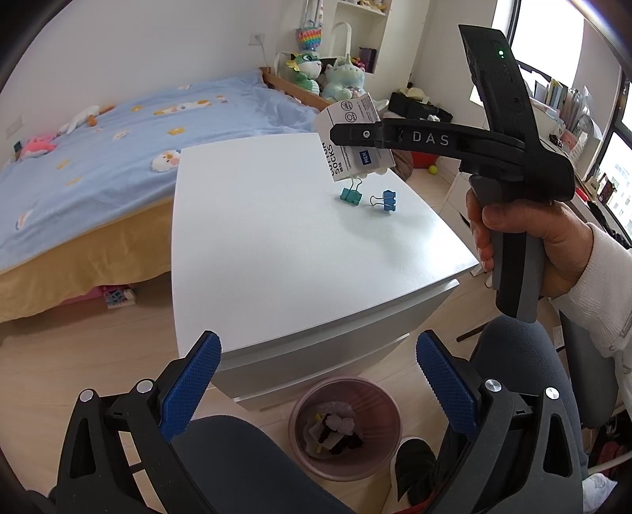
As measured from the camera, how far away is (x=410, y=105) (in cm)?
127.8

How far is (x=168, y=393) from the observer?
2.56 inches

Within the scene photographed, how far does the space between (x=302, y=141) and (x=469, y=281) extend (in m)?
0.926

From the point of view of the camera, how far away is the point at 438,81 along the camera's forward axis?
1.215m

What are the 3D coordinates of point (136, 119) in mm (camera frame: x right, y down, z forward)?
(-806, -656, 695)

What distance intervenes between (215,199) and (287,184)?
0.097m

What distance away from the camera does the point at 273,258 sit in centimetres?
22.8

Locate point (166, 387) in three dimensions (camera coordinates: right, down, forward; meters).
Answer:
(-0.055, 0.043, 0.068)

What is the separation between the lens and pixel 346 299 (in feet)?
0.693

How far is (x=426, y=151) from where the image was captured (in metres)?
0.112

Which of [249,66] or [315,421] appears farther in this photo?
[249,66]

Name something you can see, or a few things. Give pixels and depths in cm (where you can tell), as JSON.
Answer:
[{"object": "pink trash bin", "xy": [344, 427], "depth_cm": 48.3}, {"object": "table", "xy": [276, 237], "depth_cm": 24.6}, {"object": "grey office chair", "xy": [588, 375]}]

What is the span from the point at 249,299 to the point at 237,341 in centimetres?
3.9

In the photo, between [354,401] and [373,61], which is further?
[373,61]

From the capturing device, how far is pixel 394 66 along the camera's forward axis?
1195 mm

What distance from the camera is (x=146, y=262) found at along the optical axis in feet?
1.655

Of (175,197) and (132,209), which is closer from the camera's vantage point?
(175,197)

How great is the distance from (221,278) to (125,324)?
70.3cm
